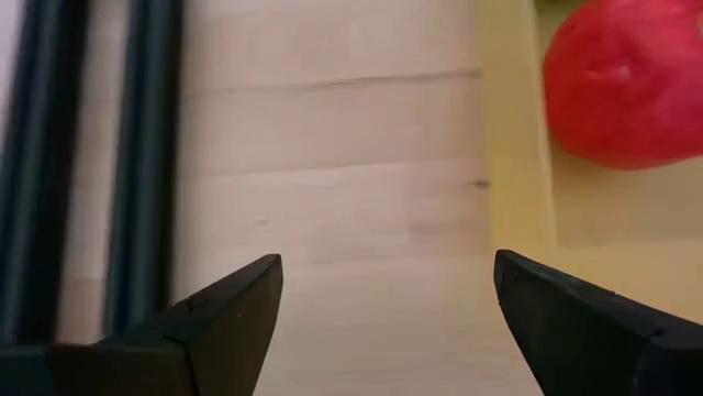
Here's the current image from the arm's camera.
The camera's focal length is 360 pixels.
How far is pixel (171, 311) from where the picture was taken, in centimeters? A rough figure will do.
About 7 centimeters from the camera.
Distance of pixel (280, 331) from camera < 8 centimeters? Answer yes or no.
no
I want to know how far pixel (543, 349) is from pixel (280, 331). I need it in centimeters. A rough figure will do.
roughly 11 centimeters
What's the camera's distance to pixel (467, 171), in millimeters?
It's about 163 millimeters away.
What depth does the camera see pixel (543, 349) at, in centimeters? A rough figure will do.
I'd say 8 centimeters.
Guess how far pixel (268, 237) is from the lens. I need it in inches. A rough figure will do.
Roughly 6 inches.
